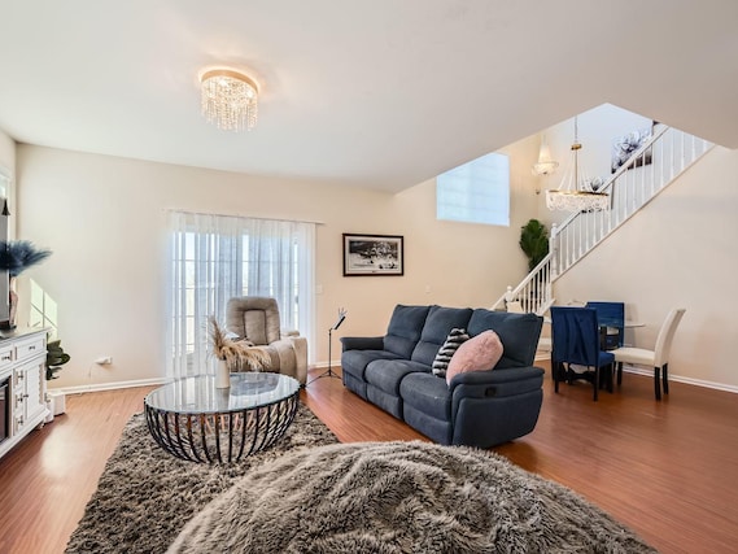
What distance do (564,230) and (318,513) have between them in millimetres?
6909

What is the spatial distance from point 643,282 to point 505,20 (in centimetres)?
459

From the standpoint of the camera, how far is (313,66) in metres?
2.43

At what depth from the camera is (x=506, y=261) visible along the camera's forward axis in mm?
6923

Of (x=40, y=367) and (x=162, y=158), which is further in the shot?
(x=162, y=158)

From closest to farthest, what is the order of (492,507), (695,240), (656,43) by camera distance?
(492,507), (656,43), (695,240)

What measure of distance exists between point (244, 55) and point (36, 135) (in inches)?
108

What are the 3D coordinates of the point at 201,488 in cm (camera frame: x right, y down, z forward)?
(-97, 122, 204)

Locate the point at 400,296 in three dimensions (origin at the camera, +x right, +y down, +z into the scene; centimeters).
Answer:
(48, 31, 582)

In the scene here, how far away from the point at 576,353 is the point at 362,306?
9.17ft

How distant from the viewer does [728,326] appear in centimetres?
441

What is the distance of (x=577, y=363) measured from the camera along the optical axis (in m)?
4.09

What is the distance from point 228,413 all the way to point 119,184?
3.46m

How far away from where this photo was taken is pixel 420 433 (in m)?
2.91

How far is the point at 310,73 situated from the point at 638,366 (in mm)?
5771

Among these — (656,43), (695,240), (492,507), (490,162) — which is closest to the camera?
(492,507)

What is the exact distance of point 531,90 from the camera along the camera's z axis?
2773 millimetres

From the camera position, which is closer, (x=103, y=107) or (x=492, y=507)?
(x=492, y=507)

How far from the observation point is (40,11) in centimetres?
187

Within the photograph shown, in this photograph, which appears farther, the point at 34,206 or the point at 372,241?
the point at 372,241

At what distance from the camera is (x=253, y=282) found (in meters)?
4.68

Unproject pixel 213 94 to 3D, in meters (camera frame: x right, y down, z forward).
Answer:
(-1.09, -1.27, 2.48)

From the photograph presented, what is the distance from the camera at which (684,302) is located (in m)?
4.78
